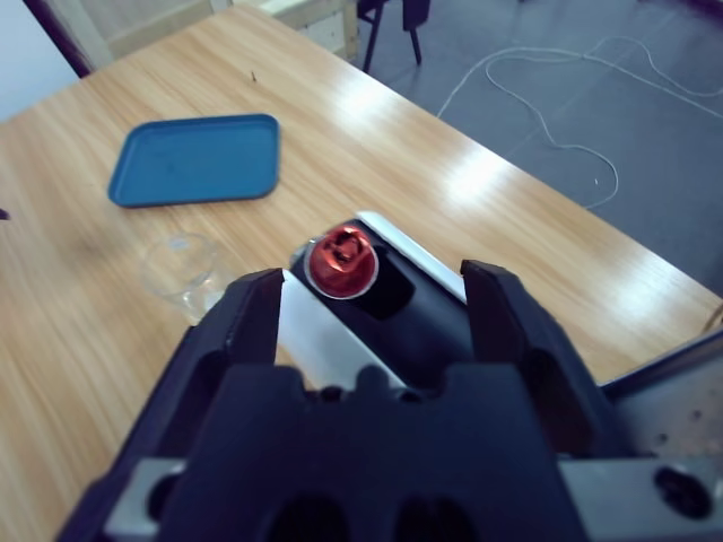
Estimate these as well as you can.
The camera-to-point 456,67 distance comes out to 191 centimetres.
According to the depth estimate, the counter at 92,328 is 39 centimetres from the camera.
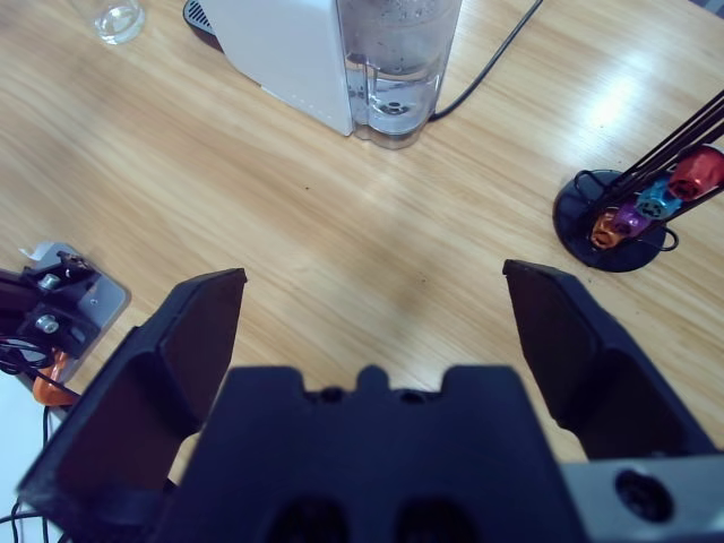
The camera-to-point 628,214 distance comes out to 27 centimetres.
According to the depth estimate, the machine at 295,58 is 31 centimetres from the camera.
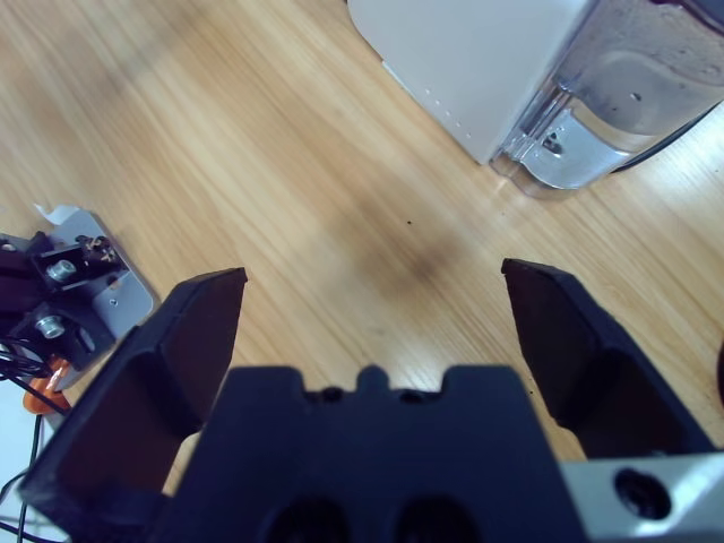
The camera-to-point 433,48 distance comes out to 22 centimetres.
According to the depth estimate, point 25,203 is 29 centimetres from the camera.
